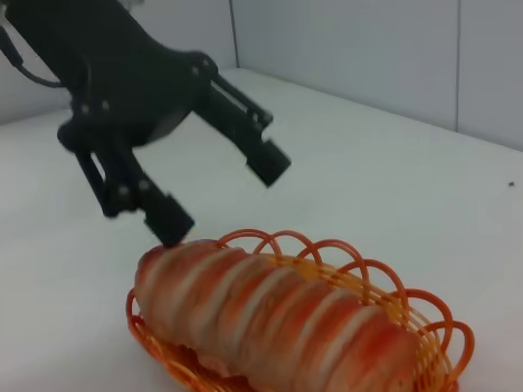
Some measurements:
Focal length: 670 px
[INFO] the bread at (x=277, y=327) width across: 5.5 cm
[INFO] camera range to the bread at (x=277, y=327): 29.4 cm
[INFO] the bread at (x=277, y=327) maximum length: 13.9 cm
